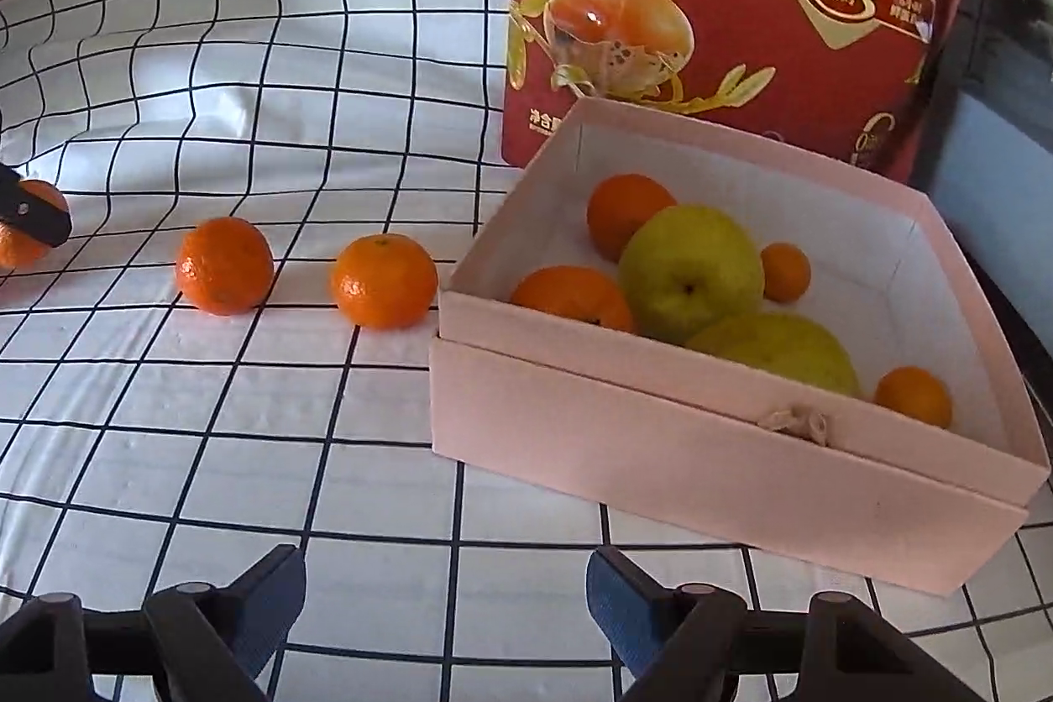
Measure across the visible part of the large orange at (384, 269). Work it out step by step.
Physical size ≈ 3.9 cm
Endpoints: (384, 233), (384, 328)
Apparent size = 328 - 233 = 95 px
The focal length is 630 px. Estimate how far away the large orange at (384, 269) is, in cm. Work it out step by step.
Depth = focal length × physical size / apparent size = 630 × 3.9 / 95 = 25.9 cm
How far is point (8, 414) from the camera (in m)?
0.23
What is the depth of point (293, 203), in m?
0.35
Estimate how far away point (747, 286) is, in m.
0.21
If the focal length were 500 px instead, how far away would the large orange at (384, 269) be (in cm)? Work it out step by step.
Depth = focal length × physical size / apparent size = 500 × 3.9 / 95 = 20.5 cm
